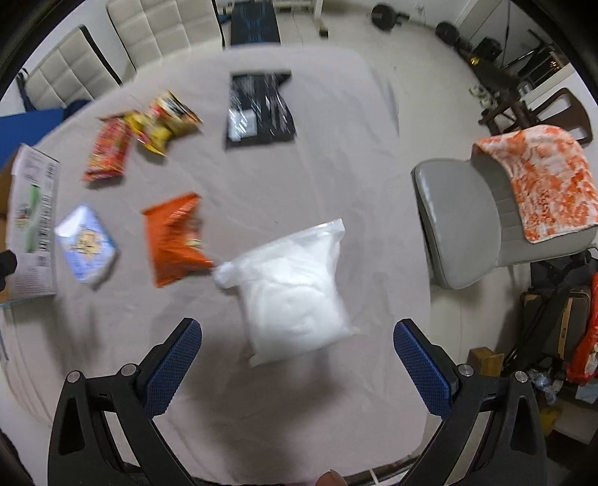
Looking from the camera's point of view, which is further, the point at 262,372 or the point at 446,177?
the point at 446,177

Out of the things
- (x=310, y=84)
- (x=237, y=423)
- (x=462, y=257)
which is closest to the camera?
(x=237, y=423)

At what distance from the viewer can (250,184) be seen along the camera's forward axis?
0.797ft

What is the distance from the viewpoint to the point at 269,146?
24.6 centimetres

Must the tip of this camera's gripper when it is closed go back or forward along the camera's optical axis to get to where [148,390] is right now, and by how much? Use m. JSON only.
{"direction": "back", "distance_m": 0.070}

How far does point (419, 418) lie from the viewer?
23.2 centimetres

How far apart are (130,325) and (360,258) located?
29.1 centimetres

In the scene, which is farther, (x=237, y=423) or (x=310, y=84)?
(x=310, y=84)

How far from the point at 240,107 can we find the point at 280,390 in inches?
13.66

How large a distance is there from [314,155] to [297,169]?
0.028 meters

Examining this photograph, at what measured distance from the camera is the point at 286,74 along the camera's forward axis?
25.4 centimetres

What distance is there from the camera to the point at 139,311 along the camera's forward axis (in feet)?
0.745

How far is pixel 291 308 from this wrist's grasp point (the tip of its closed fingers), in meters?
0.063

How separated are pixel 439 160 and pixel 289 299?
69.5 cm

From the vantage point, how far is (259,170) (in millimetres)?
244

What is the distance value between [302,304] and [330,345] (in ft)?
0.252

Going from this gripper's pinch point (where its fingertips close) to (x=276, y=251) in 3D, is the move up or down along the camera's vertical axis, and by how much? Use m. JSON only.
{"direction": "up", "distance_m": 0.039}

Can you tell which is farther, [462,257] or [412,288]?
[462,257]

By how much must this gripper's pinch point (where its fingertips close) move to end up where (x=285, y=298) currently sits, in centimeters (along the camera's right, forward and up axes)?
(-1.1, 6.3, -0.1)

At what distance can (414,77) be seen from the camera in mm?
1081

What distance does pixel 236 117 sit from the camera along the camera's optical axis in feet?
0.805

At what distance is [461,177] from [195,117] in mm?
761

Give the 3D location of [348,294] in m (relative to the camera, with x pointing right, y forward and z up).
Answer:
(0.054, 0.238, -0.043)

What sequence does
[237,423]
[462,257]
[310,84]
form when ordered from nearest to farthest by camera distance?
1. [237,423]
2. [310,84]
3. [462,257]

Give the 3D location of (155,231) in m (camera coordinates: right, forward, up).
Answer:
(-0.143, 0.201, 0.022)

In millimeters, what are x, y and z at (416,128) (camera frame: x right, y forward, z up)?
(676, 1036, 706)

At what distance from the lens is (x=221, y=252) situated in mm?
237
